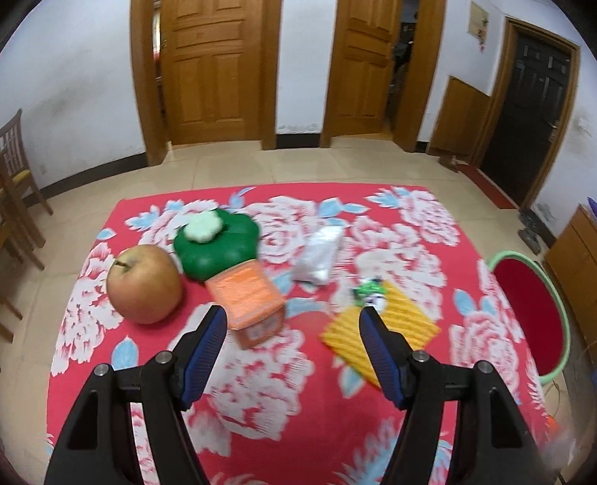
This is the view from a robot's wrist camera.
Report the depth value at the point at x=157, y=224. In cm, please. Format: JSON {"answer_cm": 27.5}
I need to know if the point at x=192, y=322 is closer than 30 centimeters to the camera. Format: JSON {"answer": true}
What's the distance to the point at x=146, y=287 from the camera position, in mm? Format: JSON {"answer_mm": 151}
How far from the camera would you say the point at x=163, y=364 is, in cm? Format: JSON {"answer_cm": 6.5}
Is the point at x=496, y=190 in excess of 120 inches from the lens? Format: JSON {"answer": false}
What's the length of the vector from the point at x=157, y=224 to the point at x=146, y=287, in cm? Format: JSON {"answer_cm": 15.4}
